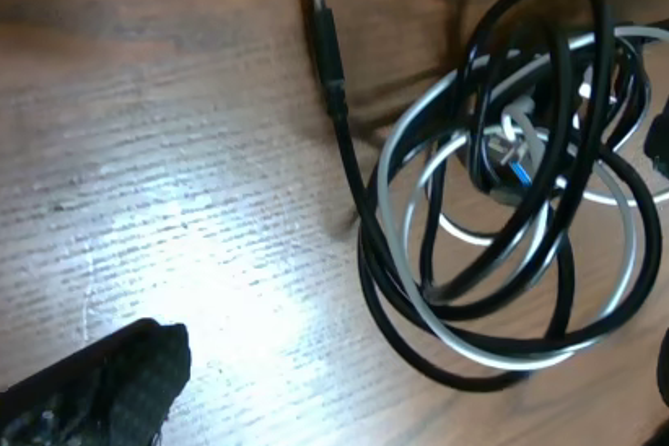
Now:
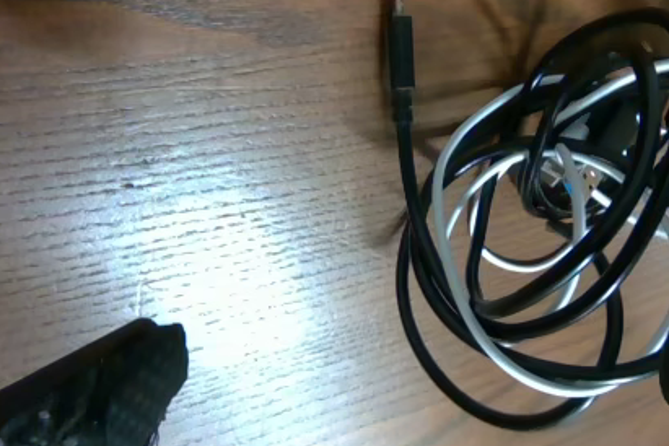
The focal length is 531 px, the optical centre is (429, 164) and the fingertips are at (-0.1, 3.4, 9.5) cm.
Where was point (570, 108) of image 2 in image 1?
[504, 82]
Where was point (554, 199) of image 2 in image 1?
[504, 175]
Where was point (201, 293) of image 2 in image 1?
[152, 310]
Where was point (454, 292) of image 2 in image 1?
[405, 281]
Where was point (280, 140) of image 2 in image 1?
[215, 147]
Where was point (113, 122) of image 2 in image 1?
[29, 146]
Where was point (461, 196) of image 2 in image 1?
[414, 184]
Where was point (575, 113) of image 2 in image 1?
[509, 86]
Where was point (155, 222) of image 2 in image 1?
[92, 242]
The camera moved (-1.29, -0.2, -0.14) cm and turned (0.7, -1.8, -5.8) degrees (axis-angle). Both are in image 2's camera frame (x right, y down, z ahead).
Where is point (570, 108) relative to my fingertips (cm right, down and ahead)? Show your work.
Same point in image 1: (504, 82)
Lens distortion: small
Corrected for the turn = (504, 82) rotated by (-0.7, 1.8, 5.8) degrees = (529, 97)
Disparity in x = 529 − 570 = -41 px
Pixels from centre = 529 − 429 = 100 px
Depth = (focal length × move right − pixels from centre × move ahead) ÷ disparity = (531 × (-1.29) − 100 × (-0.14)) ÷ (-41) = (-684.99 − (-14)) ÷ (-41) = -670.99 ÷ (-41) = 16.4 cm
Right of the camera = (x − centre x) × depth ÷ focal length = (570 − 429) × 16.4 ÷ 531 = 4.4 cm
Down from the camera = (y − centre y) × depth ÷ focal length = (108 − 164) × 16.4 ÷ 531 = -1.7 cm
Offset = (right, down, depth) − fingertips = (4.4, -1.7, 16.4) − (-0.1, 3.4, 9.5) = (4.5, -5.1, 6.9) cm
Between the fingers? no
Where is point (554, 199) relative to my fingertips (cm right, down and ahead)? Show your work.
Same point in image 1: (504, 175)
Lens distortion: small
Corrected for the turn = (504, 175) rotated by (-0.7, 1.8, 5.8) degrees = (519, 190)
Disparity in x = 519 − 554 = -35 px
Pixels from centre = 519 − 429 = 90 px
Depth = (focal length × move right − pixels from centre × move ahead) ÷ disparity = (531 × (-1.29) − 90 × (-0.14)) ÷ (-35) = (-684.99 − (-12.6)) ÷ (-35) = -672.39 ÷ (-35) = 19.2 cm
Right of the camera = (x − centre x) × depth ÷ focal length = (554 − 429) × 19.2 ÷ 531 = 4.5 cm
Down from the camera = (y − centre y) × depth ÷ focal length = (199 − 164) × 19.2 ÷ 531 = 1.3 cm
Offset = (right, down, depth) − fingertips = (4.5, 1.3, 19.2) − (-0.1, 3.4, 9.5) = (4.6, -2.1, 9.7) cm
Between the fingers? no
